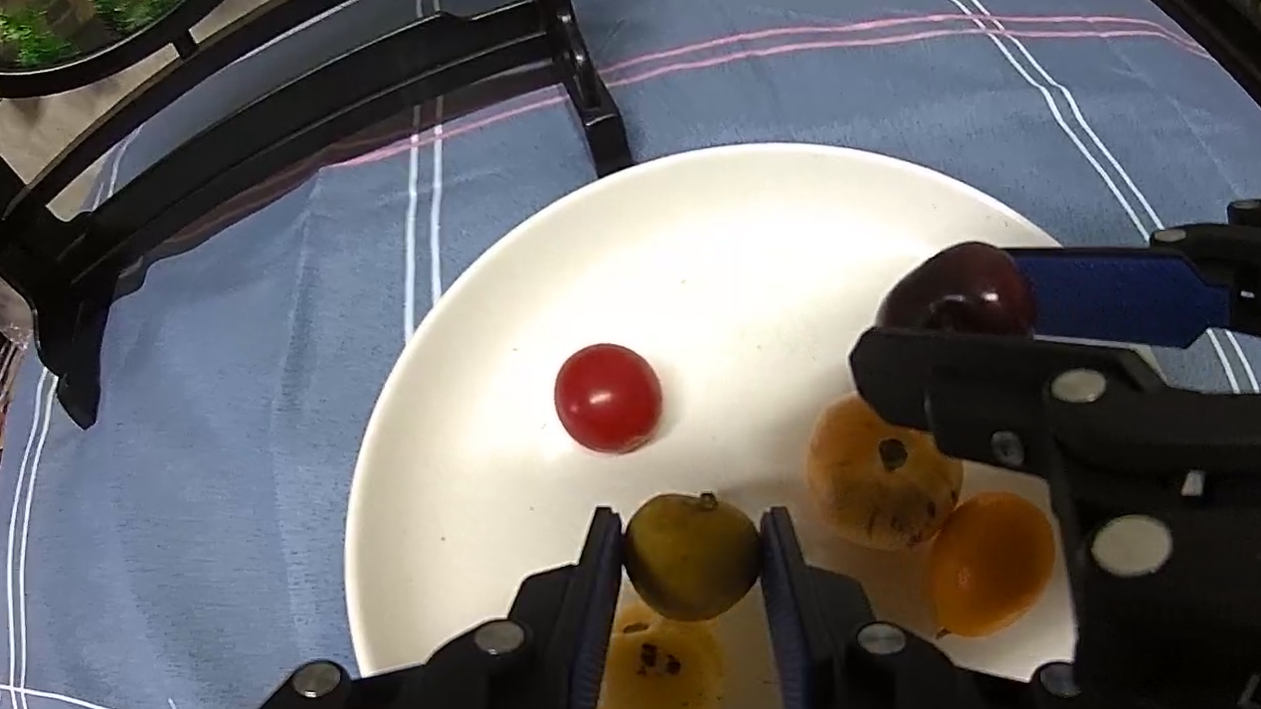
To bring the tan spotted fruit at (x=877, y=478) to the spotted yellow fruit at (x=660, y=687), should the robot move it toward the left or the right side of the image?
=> Left.
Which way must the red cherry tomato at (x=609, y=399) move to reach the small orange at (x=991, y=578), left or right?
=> Right.
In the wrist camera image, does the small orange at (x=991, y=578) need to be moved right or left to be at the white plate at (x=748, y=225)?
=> Left.
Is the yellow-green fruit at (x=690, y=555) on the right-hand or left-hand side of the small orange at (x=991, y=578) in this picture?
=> Left.
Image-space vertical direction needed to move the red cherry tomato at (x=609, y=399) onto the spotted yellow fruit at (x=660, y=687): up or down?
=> Down.
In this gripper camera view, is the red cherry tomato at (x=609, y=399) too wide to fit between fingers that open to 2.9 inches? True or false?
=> False.
